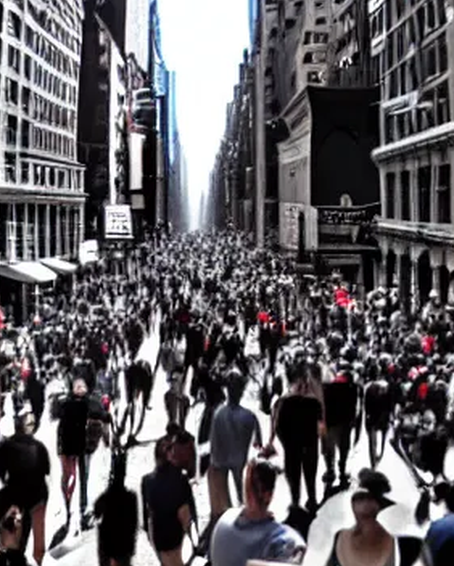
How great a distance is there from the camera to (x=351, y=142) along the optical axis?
67.4 metres

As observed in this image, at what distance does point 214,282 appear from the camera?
4509 cm

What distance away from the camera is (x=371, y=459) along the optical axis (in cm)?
1341

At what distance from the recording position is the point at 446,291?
134ft

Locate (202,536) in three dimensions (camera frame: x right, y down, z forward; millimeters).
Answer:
(-267, 2705, 9770)

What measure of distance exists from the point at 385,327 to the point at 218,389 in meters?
12.7

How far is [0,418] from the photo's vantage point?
16.1 metres

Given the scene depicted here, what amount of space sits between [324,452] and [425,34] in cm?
3615

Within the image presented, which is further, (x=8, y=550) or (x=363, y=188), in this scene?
(x=363, y=188)

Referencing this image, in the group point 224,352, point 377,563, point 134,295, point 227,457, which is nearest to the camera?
point 377,563

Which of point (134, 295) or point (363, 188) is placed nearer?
point (134, 295)

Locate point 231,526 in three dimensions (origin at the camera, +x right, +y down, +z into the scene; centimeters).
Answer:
(2, 148, 556)

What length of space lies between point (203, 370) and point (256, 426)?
17.4ft

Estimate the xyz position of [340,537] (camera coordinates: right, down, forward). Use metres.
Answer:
(0.71, 1.59, 5.72)

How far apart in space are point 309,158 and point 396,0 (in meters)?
19.2

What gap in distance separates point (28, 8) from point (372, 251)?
27.3 meters

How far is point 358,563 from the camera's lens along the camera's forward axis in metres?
5.56

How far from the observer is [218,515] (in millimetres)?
9186

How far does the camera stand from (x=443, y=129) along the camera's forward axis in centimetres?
4018

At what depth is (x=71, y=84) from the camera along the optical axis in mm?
74212

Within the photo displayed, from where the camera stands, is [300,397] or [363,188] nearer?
[300,397]

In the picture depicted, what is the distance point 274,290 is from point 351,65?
43911 mm

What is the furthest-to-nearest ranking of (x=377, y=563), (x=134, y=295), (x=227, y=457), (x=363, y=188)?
(x=363, y=188) → (x=134, y=295) → (x=227, y=457) → (x=377, y=563)
